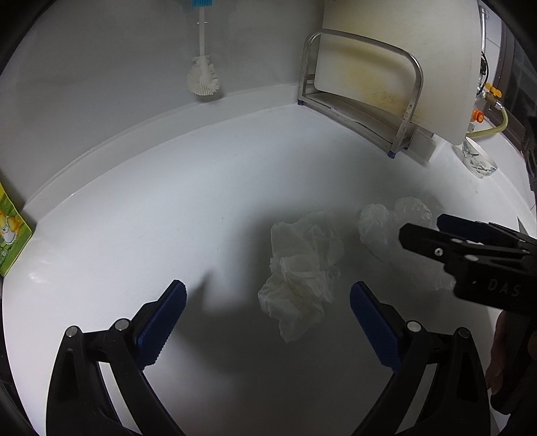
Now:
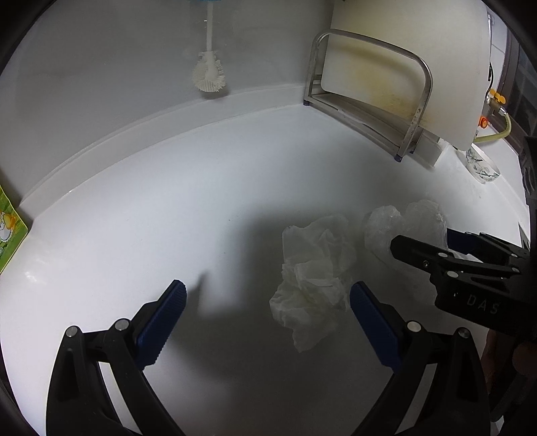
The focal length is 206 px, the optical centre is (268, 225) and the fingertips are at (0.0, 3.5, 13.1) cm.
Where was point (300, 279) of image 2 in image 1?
[285, 271]
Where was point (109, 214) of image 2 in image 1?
[110, 215]
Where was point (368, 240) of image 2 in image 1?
[363, 235]
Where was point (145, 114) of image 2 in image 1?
[143, 119]
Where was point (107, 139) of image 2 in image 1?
[107, 143]
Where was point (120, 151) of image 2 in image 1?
[120, 154]
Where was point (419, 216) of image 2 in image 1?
[409, 210]
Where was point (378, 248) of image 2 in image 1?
[373, 242]
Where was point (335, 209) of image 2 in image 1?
[326, 205]
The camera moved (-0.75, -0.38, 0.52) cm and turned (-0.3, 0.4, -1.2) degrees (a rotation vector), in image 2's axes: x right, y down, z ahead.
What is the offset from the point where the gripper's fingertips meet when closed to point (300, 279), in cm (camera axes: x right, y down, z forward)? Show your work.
Same point in image 1: (285, 271)
Lens distortion: too large to triangulate
Estimated depth ≈ 11.0 cm
Right of the camera = (x − centre x) × depth ÷ focal length = (300 − 268) × 11.0 ÷ 206 = 1.7 cm
Down from the camera = (y − centre y) × depth ÷ focal length = (279 − 225) × 11.0 ÷ 206 = 2.9 cm
Offset = (right, down, depth) − fingertips = (1.7, 2.9, 11.0) − (0.0, 3.5, 13.1) = (1.7, -0.6, -2.1) cm
Between the fingers? maybe
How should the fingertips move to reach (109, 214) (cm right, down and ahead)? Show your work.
Same point in image 1: (110, 215)
Lens distortion: too large to triangulate
Estimated depth ≈ 16.8 cm
Right of the camera ≈ -16.6 cm
Down from the camera ≈ -1.1 cm
Offset = (right, down, depth) − fingertips = (-16.6, -1.1, 16.8) − (0.0, 3.5, 13.1) = (-16.6, -4.6, 3.7) cm
Between the fingers? no
